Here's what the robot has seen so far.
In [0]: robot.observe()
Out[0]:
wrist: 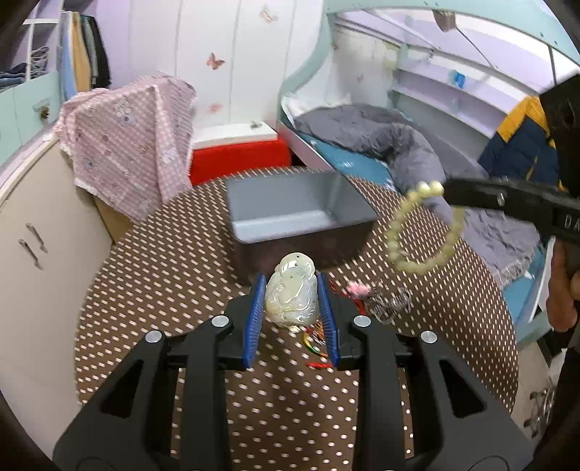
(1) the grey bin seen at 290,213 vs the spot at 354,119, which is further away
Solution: The spot at 354,119
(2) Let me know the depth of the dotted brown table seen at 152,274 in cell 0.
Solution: 20.5 cm
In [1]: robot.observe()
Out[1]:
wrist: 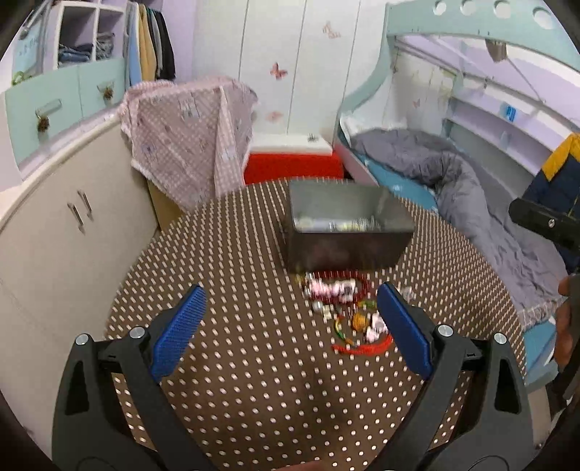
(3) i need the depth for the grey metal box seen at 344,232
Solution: 21.1 cm
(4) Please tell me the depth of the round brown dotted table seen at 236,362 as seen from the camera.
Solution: 16.1 cm
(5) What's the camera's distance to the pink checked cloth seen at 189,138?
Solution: 83.2 cm
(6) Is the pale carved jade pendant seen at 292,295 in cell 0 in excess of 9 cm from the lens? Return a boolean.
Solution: True
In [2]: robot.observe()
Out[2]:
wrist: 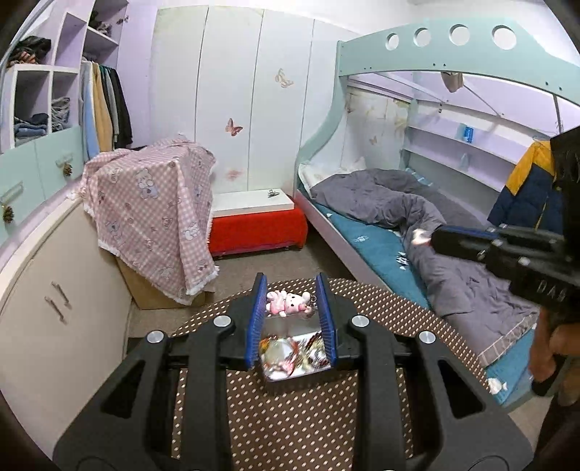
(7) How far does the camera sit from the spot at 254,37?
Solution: 112.2 cm
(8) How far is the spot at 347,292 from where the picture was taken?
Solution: 40.3 cm
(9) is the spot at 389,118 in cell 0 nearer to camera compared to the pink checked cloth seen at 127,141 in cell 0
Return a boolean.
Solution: False
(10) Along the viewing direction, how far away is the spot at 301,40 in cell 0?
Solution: 121.6 cm
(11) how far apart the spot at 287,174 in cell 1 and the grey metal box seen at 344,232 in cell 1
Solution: 129.1 cm
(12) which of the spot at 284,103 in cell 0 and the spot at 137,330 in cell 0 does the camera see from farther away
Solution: The spot at 284,103 in cell 0
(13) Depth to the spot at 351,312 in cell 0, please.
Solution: 8.3 cm
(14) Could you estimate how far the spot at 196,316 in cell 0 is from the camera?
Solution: 18.2 cm
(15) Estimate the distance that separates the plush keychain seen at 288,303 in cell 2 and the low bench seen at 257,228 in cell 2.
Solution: 135.5 cm
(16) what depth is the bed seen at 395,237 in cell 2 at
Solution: 115.8 cm
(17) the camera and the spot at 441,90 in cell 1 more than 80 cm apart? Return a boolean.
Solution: True
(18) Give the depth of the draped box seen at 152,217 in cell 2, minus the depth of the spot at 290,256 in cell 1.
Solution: 57.6 cm
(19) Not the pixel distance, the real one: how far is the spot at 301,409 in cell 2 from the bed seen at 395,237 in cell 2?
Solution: 111.4 cm
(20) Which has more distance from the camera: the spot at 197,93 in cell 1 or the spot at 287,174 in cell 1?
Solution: The spot at 287,174 in cell 1
